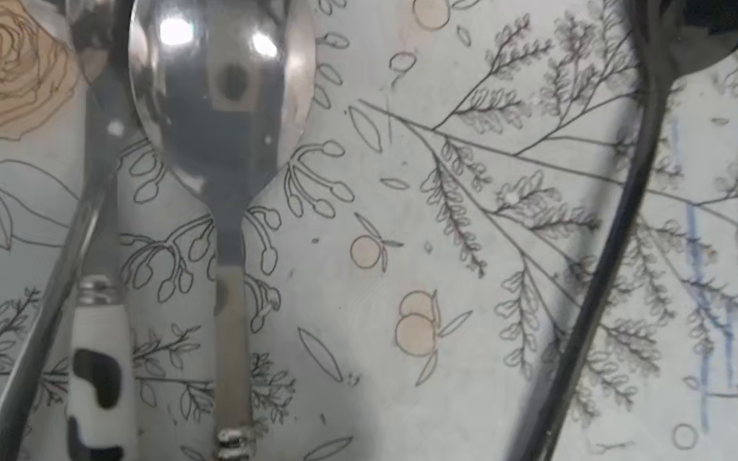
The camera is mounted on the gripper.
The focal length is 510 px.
Looking at the spot at pixel [594, 117] and the spot at pixel [186, 418], the one further back is the spot at pixel [594, 117].
The spot at pixel [432, 238] lies at a distance from the spot at pixel [70, 315] of about 3 in.
The camera depth at the spot at pixel [158, 117] is 3 in.
For the spot at pixel [538, 103] versus the spot at pixel [70, 315], closer to the camera is the spot at pixel [70, 315].
